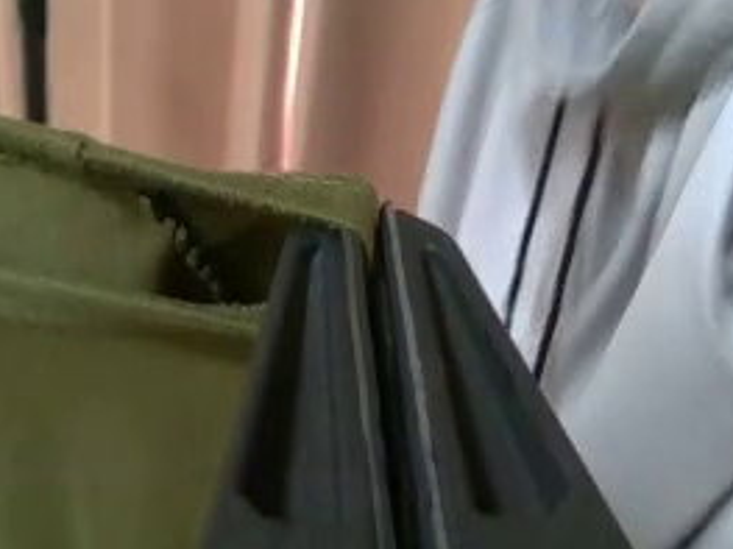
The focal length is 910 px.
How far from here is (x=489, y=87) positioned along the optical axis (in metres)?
0.648

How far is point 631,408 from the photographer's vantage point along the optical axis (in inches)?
11.86

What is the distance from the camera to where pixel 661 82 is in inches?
12.87

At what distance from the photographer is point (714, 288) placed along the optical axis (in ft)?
0.852

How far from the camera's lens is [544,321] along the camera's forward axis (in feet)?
1.529

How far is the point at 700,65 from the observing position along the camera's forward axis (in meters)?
0.312

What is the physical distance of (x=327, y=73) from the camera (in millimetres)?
788

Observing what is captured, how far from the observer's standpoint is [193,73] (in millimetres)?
990

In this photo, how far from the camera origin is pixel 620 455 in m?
0.313
